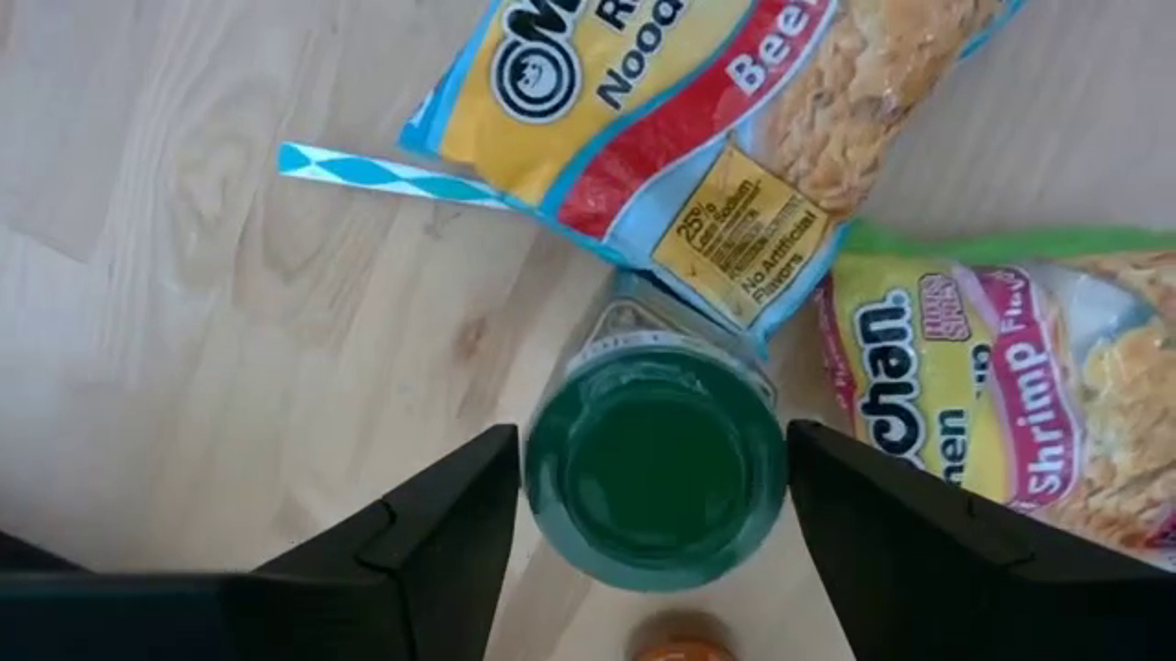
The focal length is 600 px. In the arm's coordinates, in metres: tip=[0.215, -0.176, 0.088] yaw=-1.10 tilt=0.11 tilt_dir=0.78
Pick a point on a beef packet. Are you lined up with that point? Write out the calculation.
Beef packet: pixel (737, 111)
Where the gripper would land: (648, 439)
Gap right in the picture ≈ 0.023 m
Gap up in the picture ≈ 0.062 m
Picture right, in the arm's axes = (cos(yaw), sin(yaw)) = (cos(-1.10), sin(-1.10)) = (0.454, -0.891)
Picture up, in the arm's axes = (-sin(yaw), cos(yaw)) = (0.891, 0.454)
Move = gap right × picture right + gap up × picture up = 0.023 × (0.454, -0.891) + 0.062 × (0.891, 0.454) = (0.066, 0.008) m
New position = tip + move = (0.215, -0.176) + (0.066, 0.008) = (0.281, -0.168) m
Distance to move = √(0.066² + 0.008²) = 0.066 m
Lined up (within 0.02 m)? 0.066 ≥ 0.02, so no
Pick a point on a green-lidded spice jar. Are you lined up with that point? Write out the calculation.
Green-lidded spice jar: pixel (656, 467)
Where the gripper would land: (648, 439)
Gap right in the picture ≈ 0.000 m
Gap up in the picture ≈ 0.004 m
Picture right, in the arm's axes = (cos(yaw), sin(yaw)) = (cos(-1.10), sin(-1.10)) = (0.454, -0.891)
Picture up, in the arm's axes = (-sin(yaw), cos(yaw)) = (0.891, 0.454)
Move = gap right × picture right + gap up × picture up = 0.000 × (0.454, -0.891) + 0.004 × (0.891, 0.454) = (0.004, 0.002) m
New position = tip + move = (0.215, -0.176) + (0.004, 0.002) = (0.219, -0.174) m
Distance to move = √(0.004² + 0.002²) = 0.004 m
Lined up (within 0.02 m)? 0.004 < 0.02, so yes
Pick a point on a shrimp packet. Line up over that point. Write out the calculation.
Shrimp packet: pixel (1004, 414)
Where the gripper would land: (648, 439)
Gap right in the picture ≈ 0.091 m
Gap up in the picture ≈ -0.010 m (measured in the arm's xy plane; from this camera angle, the point appears above the landing spot)
Picture right, in the arm's axes = (cos(yaw), sin(yaw)) = (cos(-1.10), sin(-1.10)) = (0.454, -0.891)
Picture up, in the arm's axes = (-sin(yaw), cos(yaw)) = (0.891, 0.454)
Move = gap right × picture right + gap up × picture up = 0.091 × (0.454, -0.891) + (-0.010) × (0.891, 0.454) = (0.032, -0.086) m
New position = tip + move = (0.215, -0.176) + (0.032, -0.086) = (0.247, -0.262) m
Distance to move = √(0.032² + (-0.086)²) = 0.092 m
Lined up before the move (within 0.02 m)? 0.092 ≥ 0.02, so no
